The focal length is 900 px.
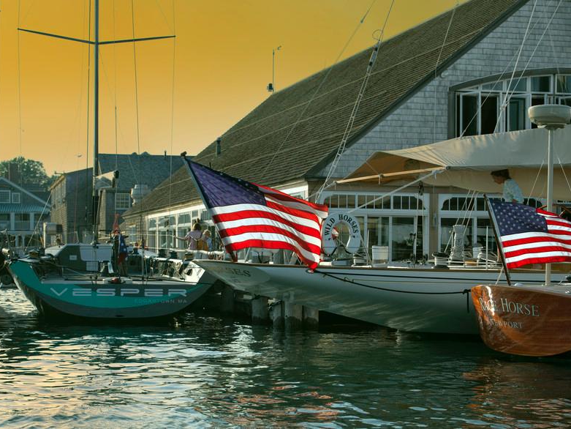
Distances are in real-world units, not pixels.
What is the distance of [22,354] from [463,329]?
8478mm

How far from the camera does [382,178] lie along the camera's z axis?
19.1 meters

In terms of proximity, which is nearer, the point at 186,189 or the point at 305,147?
the point at 305,147

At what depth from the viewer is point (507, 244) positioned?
15.3 m

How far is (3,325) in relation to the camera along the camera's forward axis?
21509 mm

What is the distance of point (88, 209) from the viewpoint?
28946 mm

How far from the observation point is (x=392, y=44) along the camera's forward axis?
130ft

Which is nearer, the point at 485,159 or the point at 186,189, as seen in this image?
the point at 485,159

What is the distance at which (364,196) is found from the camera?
2620 cm

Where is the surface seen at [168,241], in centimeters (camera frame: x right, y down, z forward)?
(-568, 130, 4342)

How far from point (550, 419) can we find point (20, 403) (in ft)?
21.8

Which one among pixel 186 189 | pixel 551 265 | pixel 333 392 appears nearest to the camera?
pixel 333 392

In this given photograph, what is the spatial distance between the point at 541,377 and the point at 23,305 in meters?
18.5

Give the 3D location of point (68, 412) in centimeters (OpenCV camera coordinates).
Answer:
(-267, 243, 1095)

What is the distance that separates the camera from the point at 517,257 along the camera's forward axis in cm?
1519

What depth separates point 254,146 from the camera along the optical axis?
40477mm

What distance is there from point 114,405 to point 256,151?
2741cm

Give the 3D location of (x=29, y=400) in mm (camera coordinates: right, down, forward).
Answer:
(-3351, 2437, 11655)

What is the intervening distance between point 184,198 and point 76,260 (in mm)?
15641

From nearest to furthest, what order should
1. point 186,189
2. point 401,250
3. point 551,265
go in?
point 551,265
point 401,250
point 186,189

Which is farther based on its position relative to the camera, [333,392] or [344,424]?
[333,392]

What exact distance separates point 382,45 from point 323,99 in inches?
221

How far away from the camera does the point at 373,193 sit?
26158 millimetres
